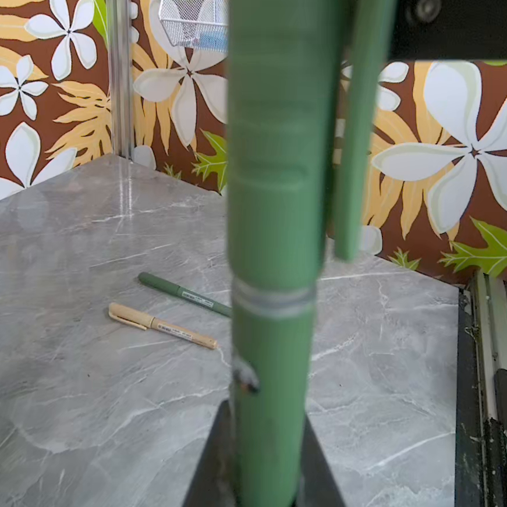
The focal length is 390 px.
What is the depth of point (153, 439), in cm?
35.9
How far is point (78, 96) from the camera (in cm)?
73.1
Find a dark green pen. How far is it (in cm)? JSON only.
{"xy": [153, 281], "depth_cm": 52.0}
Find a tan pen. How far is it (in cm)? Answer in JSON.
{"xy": [127, 315], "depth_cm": 46.4}
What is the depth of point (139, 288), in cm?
51.6
